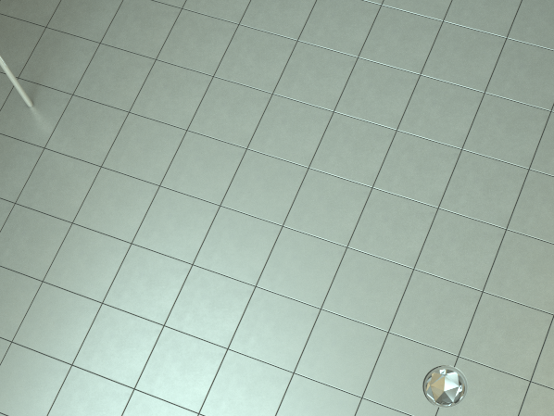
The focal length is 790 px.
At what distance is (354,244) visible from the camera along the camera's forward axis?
3.68 metres

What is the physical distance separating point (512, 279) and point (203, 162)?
1.57 m

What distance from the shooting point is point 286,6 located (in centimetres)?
438

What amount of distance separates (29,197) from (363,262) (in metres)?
1.67

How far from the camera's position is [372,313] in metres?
3.50

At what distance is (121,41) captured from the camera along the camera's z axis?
14.4 feet

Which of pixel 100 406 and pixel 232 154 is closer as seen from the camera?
pixel 100 406

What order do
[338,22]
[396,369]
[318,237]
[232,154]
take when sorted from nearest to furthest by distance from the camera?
[396,369], [318,237], [232,154], [338,22]

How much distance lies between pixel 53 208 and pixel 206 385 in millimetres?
1207

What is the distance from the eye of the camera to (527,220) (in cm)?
363

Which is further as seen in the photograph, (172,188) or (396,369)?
(172,188)

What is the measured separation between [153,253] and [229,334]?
0.56 metres

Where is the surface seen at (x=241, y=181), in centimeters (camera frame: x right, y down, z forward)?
(-17, -12, 392)

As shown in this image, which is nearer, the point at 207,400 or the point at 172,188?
the point at 207,400

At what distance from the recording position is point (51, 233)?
3.91 metres

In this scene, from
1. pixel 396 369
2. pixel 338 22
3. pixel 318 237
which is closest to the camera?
pixel 396 369

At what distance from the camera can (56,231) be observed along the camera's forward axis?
3912mm

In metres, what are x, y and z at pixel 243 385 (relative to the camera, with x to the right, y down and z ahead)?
(-0.15, 0.77, 3.41)

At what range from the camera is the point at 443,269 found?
357 centimetres

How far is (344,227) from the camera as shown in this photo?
3.73 m

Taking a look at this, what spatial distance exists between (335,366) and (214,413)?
0.57 meters

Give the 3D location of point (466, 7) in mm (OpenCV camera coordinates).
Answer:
(939, -950, 4235)

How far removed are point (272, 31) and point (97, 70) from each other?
910 millimetres
